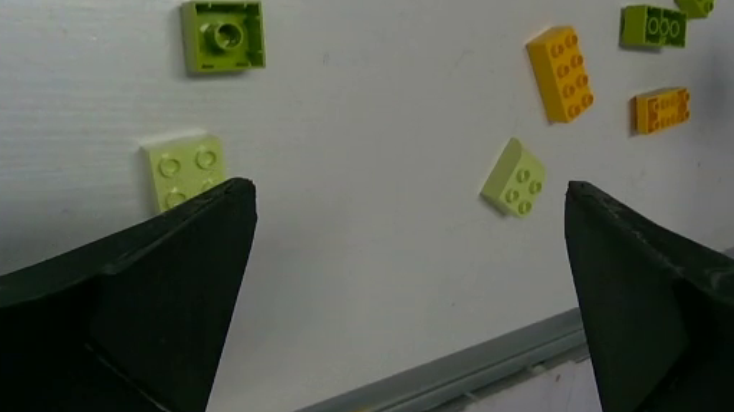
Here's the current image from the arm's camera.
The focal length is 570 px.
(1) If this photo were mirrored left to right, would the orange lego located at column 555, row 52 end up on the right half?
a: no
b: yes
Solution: a
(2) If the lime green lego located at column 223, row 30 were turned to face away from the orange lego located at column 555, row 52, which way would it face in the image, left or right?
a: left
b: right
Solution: a
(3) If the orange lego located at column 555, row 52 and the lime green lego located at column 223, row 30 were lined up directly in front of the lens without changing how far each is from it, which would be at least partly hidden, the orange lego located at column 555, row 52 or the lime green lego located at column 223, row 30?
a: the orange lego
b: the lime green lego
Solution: a
